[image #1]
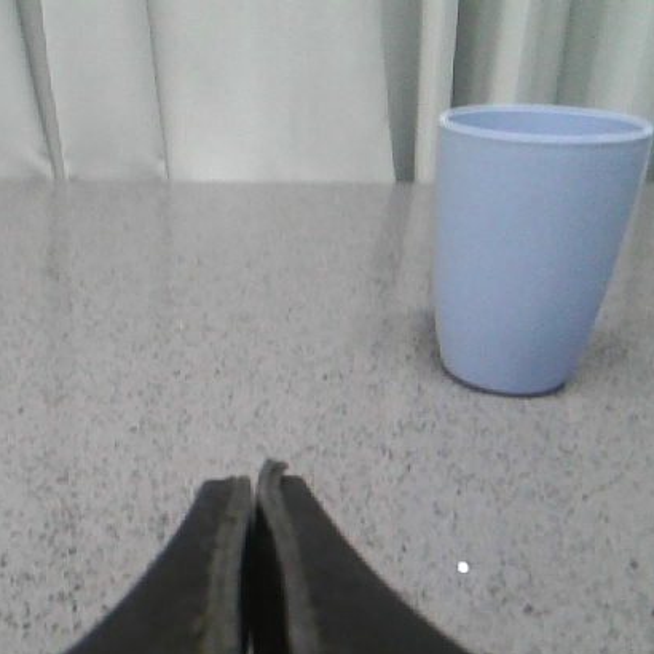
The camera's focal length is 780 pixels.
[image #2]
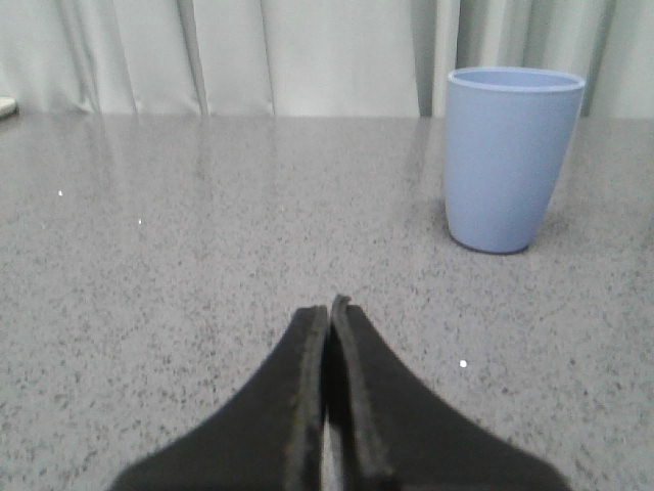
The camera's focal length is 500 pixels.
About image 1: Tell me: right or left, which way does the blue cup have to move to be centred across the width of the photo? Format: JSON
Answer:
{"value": "left"}
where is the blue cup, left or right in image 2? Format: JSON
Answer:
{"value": "right"}
